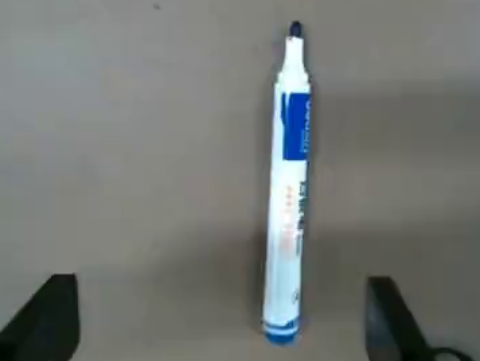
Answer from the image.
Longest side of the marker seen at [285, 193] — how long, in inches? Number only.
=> 5.4
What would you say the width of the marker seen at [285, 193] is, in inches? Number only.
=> 0.7
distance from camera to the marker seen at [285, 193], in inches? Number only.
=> 8.7
